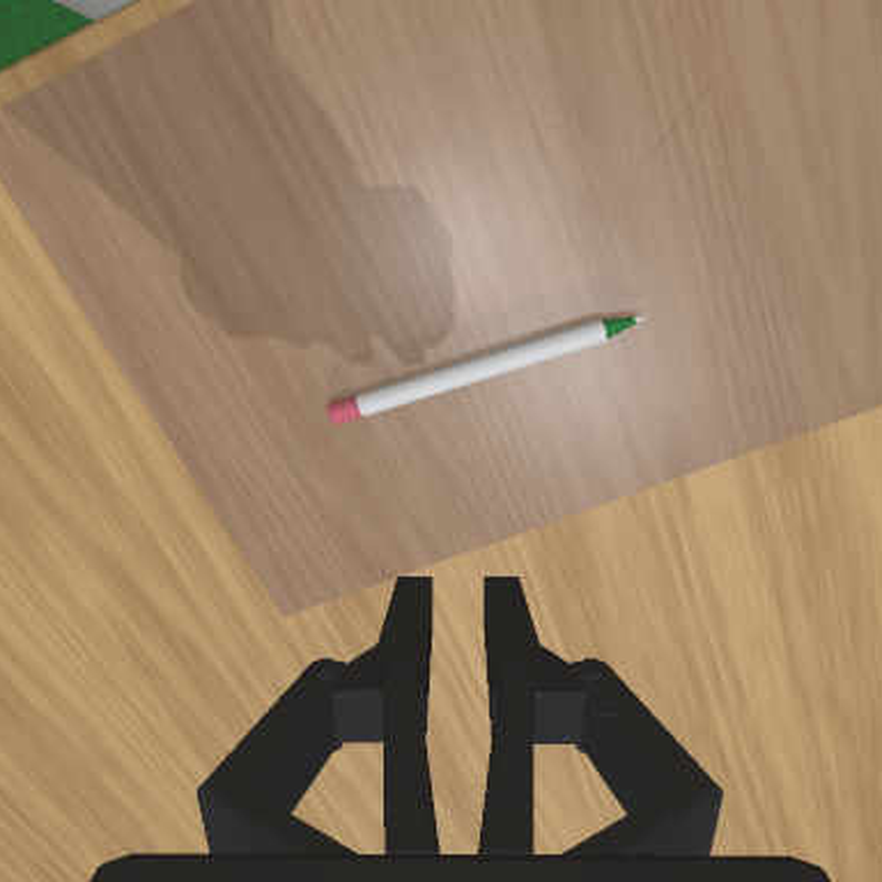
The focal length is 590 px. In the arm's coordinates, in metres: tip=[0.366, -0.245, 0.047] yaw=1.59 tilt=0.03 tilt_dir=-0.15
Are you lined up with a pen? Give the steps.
Pen: at (478, 368)
Going straight down, the gripper lands at: (459, 424)
Error right in the image ~ 0.009 m
Error up in the image ~ 0.030 m
Image right, in the arm's axes = (cos(yaw), sin(yaw)) = (cos(1.59), sin(1.59)) = (-0.019, 1.000)
Image up, in the arm's axes = (-sin(yaw), cos(yaw)) = (-1.000, -0.019)
Move = error right * image right + error up * image up = 0.009 * (-0.019, 1.000) + 0.030 * (-1.000, -0.019) = (-0.030, 0.008) m
New position = tip + move = (0.366, -0.245) + (-0.030, 0.008) = (0.336, -0.237) m
Length of the move = sqrt((-0.030)**2 + 0.008**2) = 0.031 m
Lined up (within 0.02 m)? 0.031 >= 0.02, so no
